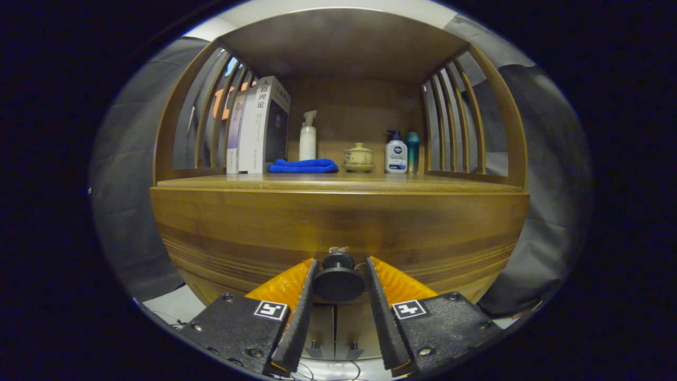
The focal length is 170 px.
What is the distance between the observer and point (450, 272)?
152 mm

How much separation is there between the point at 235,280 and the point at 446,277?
263mm

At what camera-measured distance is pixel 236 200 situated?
0.474 feet

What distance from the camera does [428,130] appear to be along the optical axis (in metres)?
0.451

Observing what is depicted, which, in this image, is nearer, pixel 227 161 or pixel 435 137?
pixel 227 161

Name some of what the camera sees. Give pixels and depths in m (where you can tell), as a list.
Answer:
- lidded ceramic cup (358, 156): 0.456 m
- white spray bottle (308, 137): 0.465 m
- wooden countertop (449, 183)
- white pump bottle (395, 153): 0.471 m
- folded blue cloth (303, 166): 0.386 m
- countertop stand books (259, 127): 0.334 m

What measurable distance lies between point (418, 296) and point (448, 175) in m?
0.356

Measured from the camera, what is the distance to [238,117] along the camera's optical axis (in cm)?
32.7

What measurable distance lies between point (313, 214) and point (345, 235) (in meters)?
0.037

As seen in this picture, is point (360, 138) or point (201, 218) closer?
point (201, 218)

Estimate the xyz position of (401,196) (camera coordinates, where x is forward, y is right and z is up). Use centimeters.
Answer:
(14.7, 5.2, -0.4)

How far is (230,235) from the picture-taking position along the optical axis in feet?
0.491

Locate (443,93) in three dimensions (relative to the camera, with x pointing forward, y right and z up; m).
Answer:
(0.316, 0.267, 0.301)

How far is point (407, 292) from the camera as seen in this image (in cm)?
8.6

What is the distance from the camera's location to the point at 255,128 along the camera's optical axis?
335 mm

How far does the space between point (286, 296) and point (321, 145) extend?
1.630ft

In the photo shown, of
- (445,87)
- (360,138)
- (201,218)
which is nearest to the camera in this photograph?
(201,218)

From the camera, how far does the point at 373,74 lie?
441 mm
